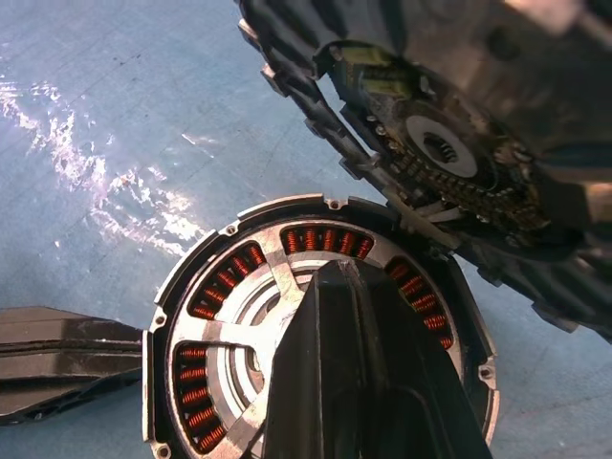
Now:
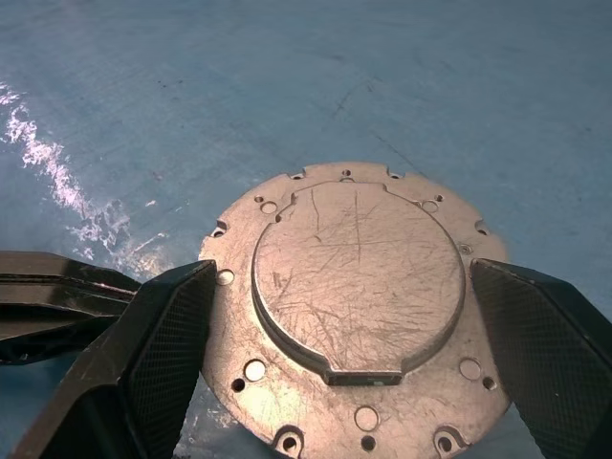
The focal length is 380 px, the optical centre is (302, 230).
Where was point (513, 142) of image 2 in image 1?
hidden
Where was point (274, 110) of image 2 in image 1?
[246, 85]
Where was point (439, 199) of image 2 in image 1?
moved
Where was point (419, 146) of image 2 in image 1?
hidden
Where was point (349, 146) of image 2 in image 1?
hidden
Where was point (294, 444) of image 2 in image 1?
out of view
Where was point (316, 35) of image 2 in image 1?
out of view
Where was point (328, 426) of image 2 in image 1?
out of view
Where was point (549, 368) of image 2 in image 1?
on the gripper
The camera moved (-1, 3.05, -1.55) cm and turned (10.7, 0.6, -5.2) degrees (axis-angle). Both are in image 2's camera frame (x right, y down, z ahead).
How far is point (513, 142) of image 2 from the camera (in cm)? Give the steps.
In image 1: hidden, so can't triangulate
Depth ≈ 19.7 cm
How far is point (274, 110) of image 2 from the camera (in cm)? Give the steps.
In image 1: (246, 85)
Lens distortion: small
With the camera's turn undone = (246, 85) rotated by (-10.7, -0.6, 5.2) degrees = (255, 157)
Shift in y = 157 - 110 = 47 px
Pixels from centre = 157 - 230 = -73 px
Depth = (focal length × move down - pixels from centre × move ahead) / shift = (380 × 3.05 - (-73) × (-1.55)) / 47 = (1159 - 113.15) / 47 = 1045.85 / 47 = 22.3 cm
